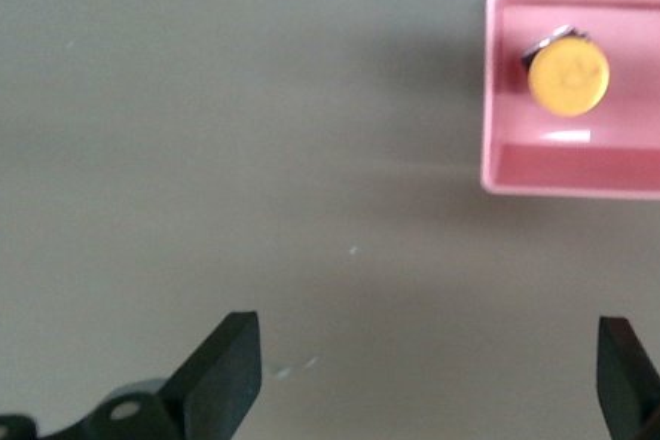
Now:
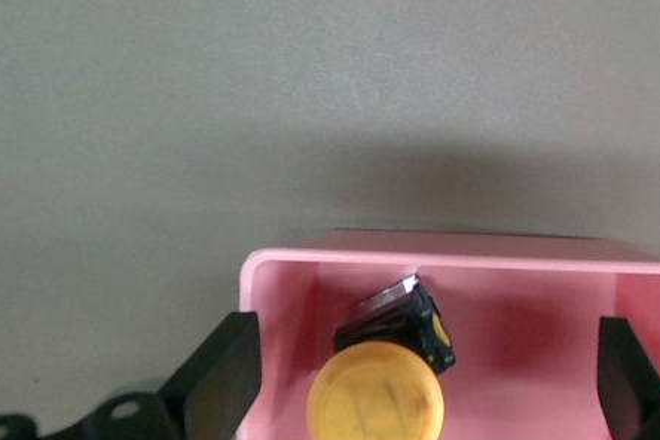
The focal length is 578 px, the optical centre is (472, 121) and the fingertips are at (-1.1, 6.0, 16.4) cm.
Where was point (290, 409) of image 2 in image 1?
[497, 106]
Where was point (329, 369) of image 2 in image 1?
[542, 53]
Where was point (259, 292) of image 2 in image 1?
[495, 15]
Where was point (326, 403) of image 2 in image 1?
[542, 70]
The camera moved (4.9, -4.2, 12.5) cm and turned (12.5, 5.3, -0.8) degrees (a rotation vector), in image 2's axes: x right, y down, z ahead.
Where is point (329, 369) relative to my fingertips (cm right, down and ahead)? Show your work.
Match in image 1: (542, 53)
Lens distortion: small
With the camera's turn undone = (542, 53) rotated by (-12.5, -5.3, 0.8) degrees = (488, 180)
Parallax in y = 180 - 369 = -189 px
Pixels from centre = 180 - 121 = 59 px
Depth = (focal length * move down - pixels from centre * move ahead) / parallax = (578 * (-4.2) - 59 * 12.5) / (-189) = (-2427.6 - 737.5) / (-189) = -3165.1 / (-189) = 16.7 cm
Right of the camera = (x - centre x) * depth / focal length = (329 - 472) * 16.7 / 578 = -4.1 cm
Down from the camera = (y - centre y) * depth / focal length = (369 - 121) * 16.7 / 578 = 7.2 cm
From the fingertips = (right, down, depth) - fingertips = (-4.1, 7.2, 16.7) - (-1.1, 6.0, 16.4) = (-3.0, 1.2, 0.3) cm
Between the fingers? maybe
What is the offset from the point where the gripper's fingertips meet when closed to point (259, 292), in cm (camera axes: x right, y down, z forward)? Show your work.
Match in image 1: (495, 15)
Lens distortion: small
With the camera's turn undone = (495, 15) rotated by (-12.5, -5.3, 0.8) degrees = (442, 142)
Parallax in x = 442 - 259 = 183 px
Pixels from centre = 442 - 472 = -30 px
Depth = (focal length * move right - pixels from centre * move ahead) / parallax = (578 * 4.9 - (-30) * 12.5) / 183 = (2832.2 - (-375)) / 183 = 3207.2 / 183 = 17.5 cm
Right of the camera = (x - centre x) * depth / focal length = (259 - 472) * 17.5 / 578 = -6.4 cm
Down from the camera = (y - centre y) * depth / focal length = (292 - 121) * 17.5 / 578 = 5.2 cm
From the fingertips = (right, down, depth) - fingertips = (-6.4, 5.2, 17.5) - (-1.1, 6.0, 16.4) = (-5.3, -0.8, 1.1) cm
Between the fingers? no
